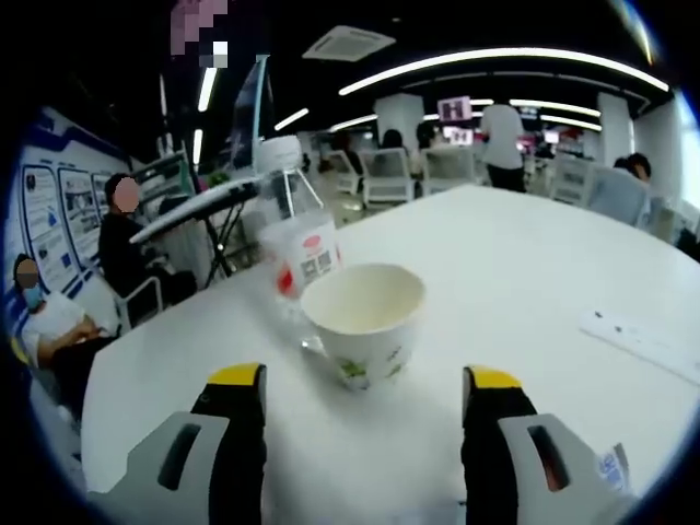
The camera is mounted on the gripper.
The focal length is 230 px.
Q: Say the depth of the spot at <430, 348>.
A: Roughly 188 mm.
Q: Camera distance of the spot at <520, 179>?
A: Roughly 2009 mm.
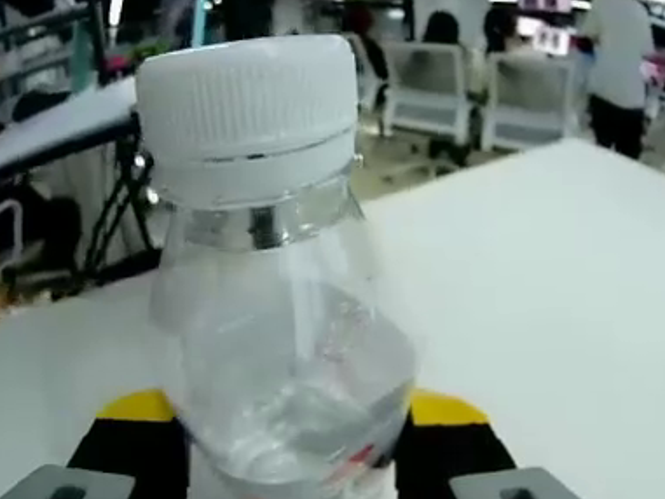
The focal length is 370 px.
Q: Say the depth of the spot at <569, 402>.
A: Roughly 177 mm.
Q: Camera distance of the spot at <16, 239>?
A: Roughly 1040 mm.
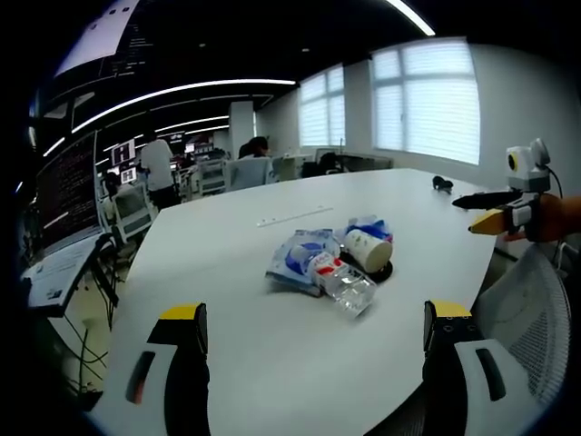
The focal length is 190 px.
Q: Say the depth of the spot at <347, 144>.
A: Roughly 3285 mm.
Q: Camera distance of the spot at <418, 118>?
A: Roughly 1986 mm.
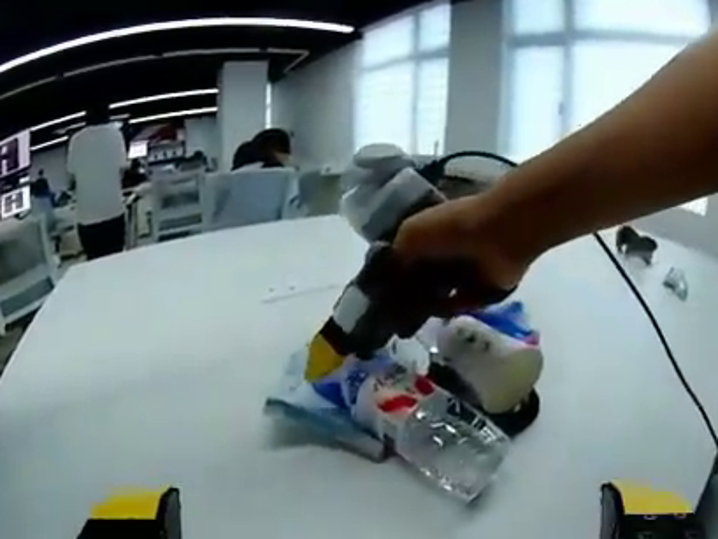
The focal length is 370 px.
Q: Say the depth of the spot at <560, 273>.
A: Roughly 716 mm.
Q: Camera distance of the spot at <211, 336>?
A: Roughly 454 mm.
